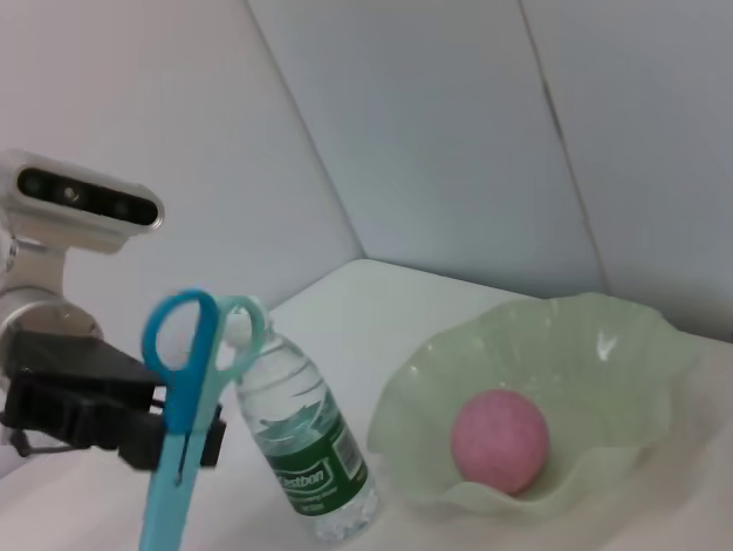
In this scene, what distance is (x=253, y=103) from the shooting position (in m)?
0.882

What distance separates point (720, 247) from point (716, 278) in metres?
0.030

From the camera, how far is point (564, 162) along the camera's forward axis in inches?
23.64

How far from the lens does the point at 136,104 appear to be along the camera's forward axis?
821 millimetres

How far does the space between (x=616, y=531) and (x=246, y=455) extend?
341 mm

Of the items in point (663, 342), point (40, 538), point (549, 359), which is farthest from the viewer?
point (40, 538)

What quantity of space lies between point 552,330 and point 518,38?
0.762ft

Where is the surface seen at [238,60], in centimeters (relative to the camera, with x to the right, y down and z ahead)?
(-15.5, -26.0, 86.4)

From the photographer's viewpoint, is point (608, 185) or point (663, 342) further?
point (608, 185)

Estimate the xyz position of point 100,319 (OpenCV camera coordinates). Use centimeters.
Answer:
(-31.6, 5.2, 85.0)

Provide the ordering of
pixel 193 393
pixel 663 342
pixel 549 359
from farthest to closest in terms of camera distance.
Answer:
pixel 549 359, pixel 663 342, pixel 193 393

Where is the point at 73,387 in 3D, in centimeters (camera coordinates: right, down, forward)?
(-14.1, 5.4, 34.4)

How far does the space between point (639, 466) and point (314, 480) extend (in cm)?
20.8

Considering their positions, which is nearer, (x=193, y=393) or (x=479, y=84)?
(x=193, y=393)

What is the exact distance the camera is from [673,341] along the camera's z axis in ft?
1.547

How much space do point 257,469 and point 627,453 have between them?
0.332 meters

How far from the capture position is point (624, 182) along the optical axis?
56.4 centimetres

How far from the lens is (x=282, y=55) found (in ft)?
2.812

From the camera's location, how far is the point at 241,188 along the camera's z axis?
89.6 centimetres

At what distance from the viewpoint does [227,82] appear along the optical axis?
0.863 meters

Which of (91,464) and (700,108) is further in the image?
(91,464)

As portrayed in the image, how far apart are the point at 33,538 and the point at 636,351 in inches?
21.69

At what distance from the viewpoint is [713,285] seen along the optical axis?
55.1 cm
